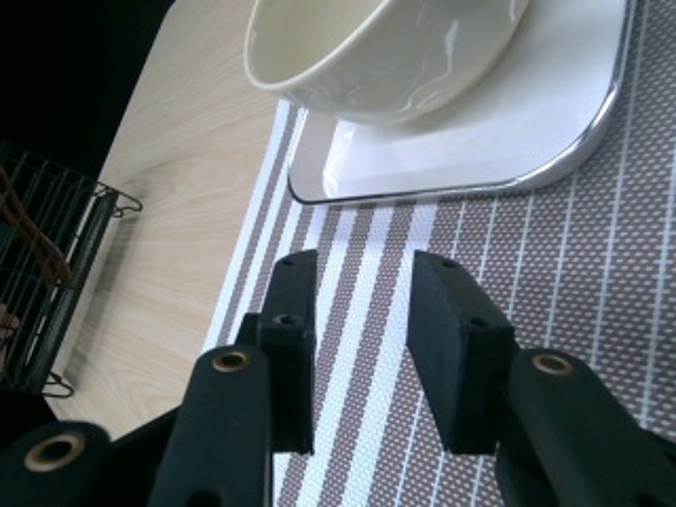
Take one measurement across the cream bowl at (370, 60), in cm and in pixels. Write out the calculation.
True span ≈ 9.9 cm
Edges: (246, 62), (493, 62)
Span in pixels = 493 − 246 = 247 px
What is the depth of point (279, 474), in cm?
19.5
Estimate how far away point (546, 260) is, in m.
0.141
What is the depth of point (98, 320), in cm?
46.1
